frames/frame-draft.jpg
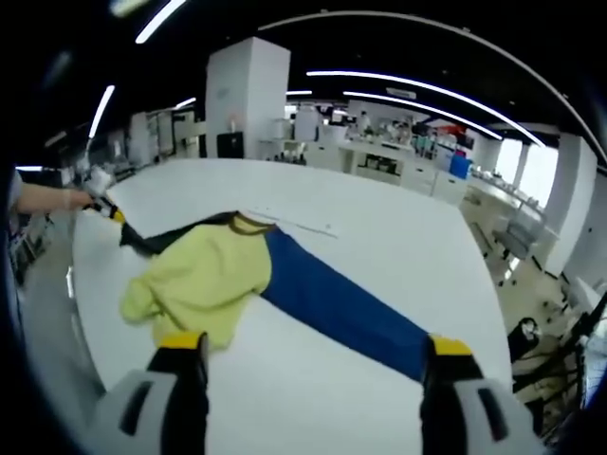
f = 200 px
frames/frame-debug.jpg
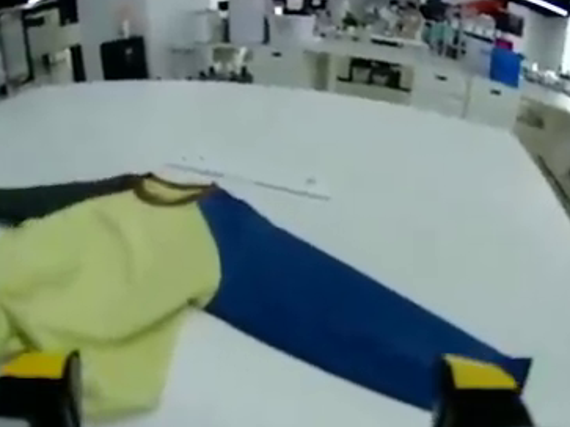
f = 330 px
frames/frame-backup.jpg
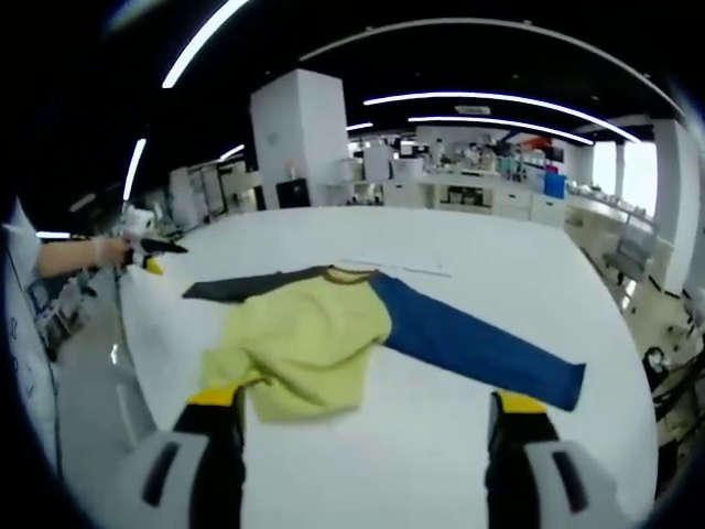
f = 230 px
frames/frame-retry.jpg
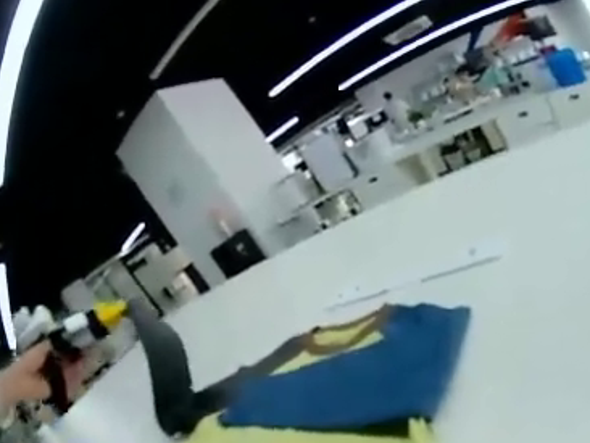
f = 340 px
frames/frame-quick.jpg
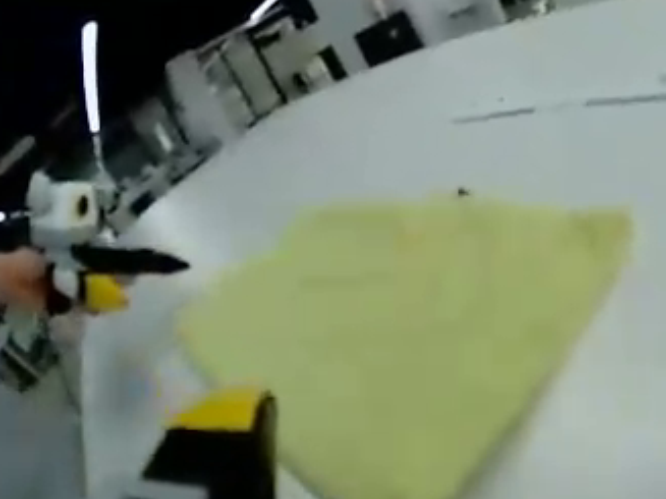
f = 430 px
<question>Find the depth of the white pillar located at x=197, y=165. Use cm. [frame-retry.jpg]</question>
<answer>302.4 cm</answer>
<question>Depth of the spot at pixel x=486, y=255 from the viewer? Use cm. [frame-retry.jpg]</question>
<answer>39.6 cm</answer>
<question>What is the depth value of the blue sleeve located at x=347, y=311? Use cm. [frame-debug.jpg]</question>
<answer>30.3 cm</answer>
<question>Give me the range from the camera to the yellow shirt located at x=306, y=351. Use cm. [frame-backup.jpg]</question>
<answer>30.3 cm</answer>
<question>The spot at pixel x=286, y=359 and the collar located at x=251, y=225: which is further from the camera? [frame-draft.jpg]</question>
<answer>the collar located at x=251, y=225</answer>
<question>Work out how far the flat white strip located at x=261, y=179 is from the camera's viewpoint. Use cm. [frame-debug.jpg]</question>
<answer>51.1 cm</answer>
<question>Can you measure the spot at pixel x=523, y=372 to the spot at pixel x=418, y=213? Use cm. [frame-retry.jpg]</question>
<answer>59.7 cm</answer>
